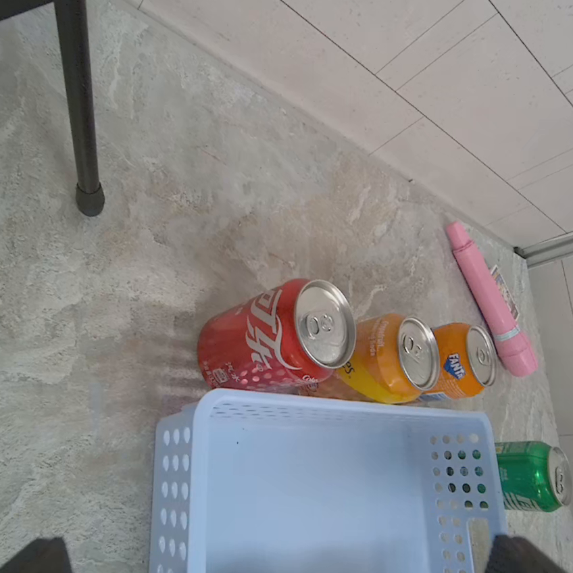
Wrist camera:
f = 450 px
**Question:** Rotating the image by a full turn, which half holds the green can near x=532, y=462, right or left? Format: JSON
**Answer:** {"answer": "right"}

**Question:** In Hebrew reading order, which of the orange can near x=469, y=357 or the red can near x=275, y=344 would be read first? Format: JSON
**Answer:** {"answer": "the orange can"}

**Question:** Turning the camera which way, left or right, would fail to move the green can near x=532, y=462 toward the centre of the frame? Format: JSON
**Answer:** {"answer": "left"}

**Question:** Taking the top-left corner as the origin, which would have the maximum y pixel coordinate, the red can near x=275, y=344 or the green can near x=532, y=462? Format: JSON
**Answer:** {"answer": "the green can"}

**Question:** Would pushing the orange can near x=469, y=357 away from the red can near x=275, y=344 send it rightward in this image? Format: JSON
**Answer:** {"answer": "yes"}

**Question:** Cutting away the image from the top down, is the orange can near x=469, y=357 gone before the green can near x=532, y=462? Format: JSON
**Answer:** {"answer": "yes"}

